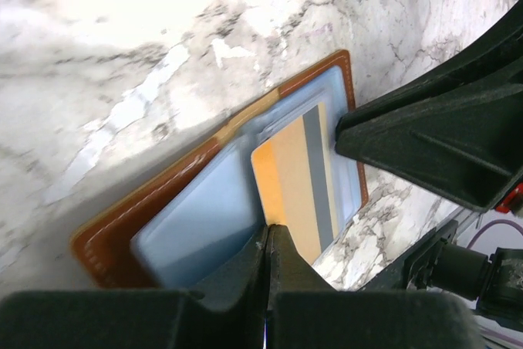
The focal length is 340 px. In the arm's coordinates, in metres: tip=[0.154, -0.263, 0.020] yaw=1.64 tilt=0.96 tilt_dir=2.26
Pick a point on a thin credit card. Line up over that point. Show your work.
Thin credit card: at (291, 158)
Going straight down, the gripper lands at: (247, 221)
Offset right in the image ≈ 0.018 m
Offset up in the image ≈ 0.029 m
Image right, in the arm's axes = (cos(yaw), sin(yaw)) = (cos(1.64), sin(1.64)) = (-0.069, 0.998)
Image up, in the arm's axes = (-sin(yaw), cos(yaw)) = (-0.998, -0.069)
Move = offset right · image right + offset up · image up = 0.018 · (-0.069, 0.998) + 0.029 · (-0.998, -0.069) = (-0.030, 0.016) m
Target = tip + move = (0.154, -0.263) + (-0.030, 0.016) = (0.124, -0.247) m
Length of the move = √((-0.030)² + 0.016²) = 0.034 m
Lined up already (within 0.02 m)? 0.034 ≥ 0.02, so no
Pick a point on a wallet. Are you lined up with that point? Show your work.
Wallet: at (99, 243)
Going straight down, the gripper lands at: (247, 221)
Offset right in the image ≈ -0.065 m
Offset up in the image ≈ 0.020 m (as if seen from straight overhead; perspective puts the point's pixel below the landing spot)
Image right, in the arm's axes = (cos(yaw), sin(yaw)) = (cos(1.64), sin(1.64)) = (-0.069, 0.998)
Image up, in the arm's axes = (-sin(yaw), cos(yaw)) = (-0.998, -0.069)
Move = offset right · image right + offset up · image up = -0.065 · (-0.069, 0.998) + 0.020 · (-0.998, -0.069) = (-0.015, -0.066) m
Target = tip + move = (0.154, -0.263) + (-0.015, -0.066) = (0.139, -0.329) m
Length of the move = √((-0.015)² + (-0.066)²) = 0.068 m
Lined up (within 0.02 m)? 0.068 ≥ 0.02, so no
